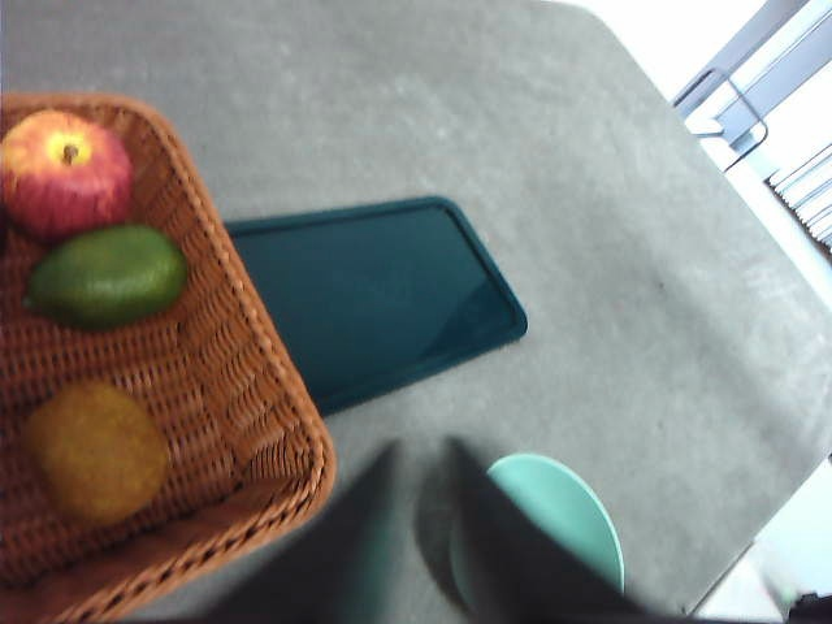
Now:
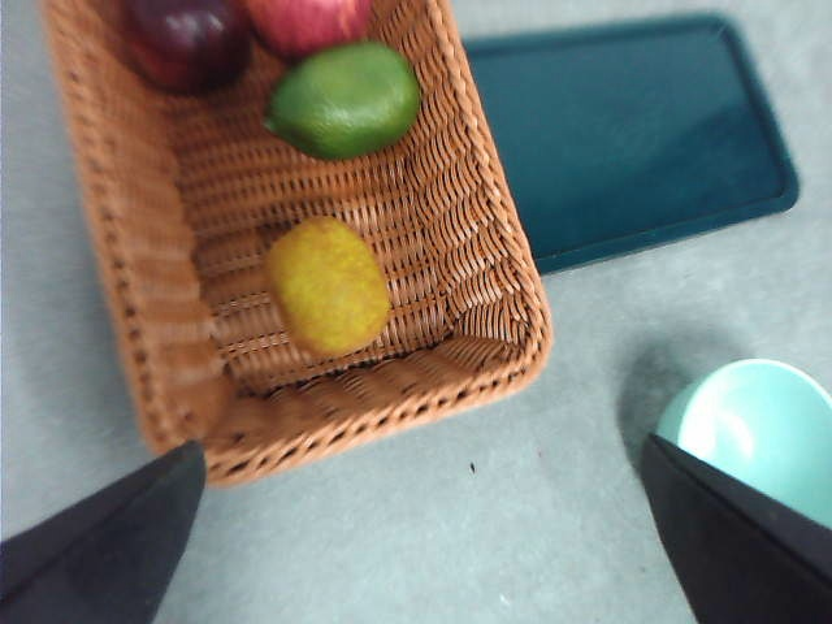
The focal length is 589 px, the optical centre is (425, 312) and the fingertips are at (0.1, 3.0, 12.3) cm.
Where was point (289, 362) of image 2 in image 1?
[55, 541]
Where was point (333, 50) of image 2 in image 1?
[94, 231]
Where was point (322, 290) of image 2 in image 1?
[89, 450]
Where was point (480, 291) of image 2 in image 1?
[264, 435]
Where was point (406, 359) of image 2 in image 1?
[192, 516]
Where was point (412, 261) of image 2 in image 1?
[193, 418]
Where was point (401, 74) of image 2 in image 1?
[164, 248]
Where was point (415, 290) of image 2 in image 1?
[197, 446]
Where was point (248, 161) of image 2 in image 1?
[5, 342]
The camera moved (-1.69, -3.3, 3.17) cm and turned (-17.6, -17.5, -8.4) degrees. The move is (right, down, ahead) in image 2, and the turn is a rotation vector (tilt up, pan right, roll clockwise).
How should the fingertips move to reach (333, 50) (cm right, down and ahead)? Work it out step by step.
In image 1: (94, 231)
Lens distortion: small
Corrected for the turn = (94, 231) rotated by (17.6, 17.5, 8.4) degrees = (309, 17)
Shift in y = 17 - 50 = -33 px
Pixels from centre = 17 - 312 = -295 px
Depth = (focal length * move down - pixels from centre * move ahead) / shift = (589 * (-3.3) - (-295) * 3.17) / (-33) = (-1943.7 - (-935.15)) / (-33) = -1008.55 / (-33) = 30.6 cm
Right of the camera = (x - centre x) * depth / focal length = (333 - 425) * 30.6 / 589 = -4.8 cm
Down from the camera = (y - centre y) * depth / focal length = (50 - 312) * 30.6 / 589 = -13.6 cm
From the fingertips = (right, down, depth) - fingertips = (-4.8, -13.6, 30.6) - (0.1, 3.0, 12.3) = (-4.9, -16.6, 18.3) cm
Is that point where the fingertips would close? no
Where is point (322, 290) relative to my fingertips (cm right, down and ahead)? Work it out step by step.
In image 1: (89, 450)
Lens distortion: small
Corrected for the turn = (89, 450) rotated by (17.6, 17.5, 8.4) degrees = (299, 229)
Shift in y = 229 - 290 = -61 px
Pixels from centre = 229 - 312 = -83 px
Depth = (focal length * move down - pixels from centre * move ahead) / shift = (589 * (-3.3) - (-83) * 3.17) / (-61) = (-1943.7 - (-263.11)) / (-61) = -1680.59 / (-61) = 27.6 cm
Right of the camera = (x - centre x) * depth / focal length = (322 - 425) * 27.6 / 589 = -4.8 cm
Down from the camera = (y - centre y) * depth / focal length = (290 - 312) * 27.6 / 589 = -1.0 cm
From the fingertips = (right, down, depth) - fingertips = (-4.8, -1.0, 27.6) - (0.1, 3.0, 12.3) = (-4.9, -4.0, 15.3) cm
Is that point where the fingertips would close? no
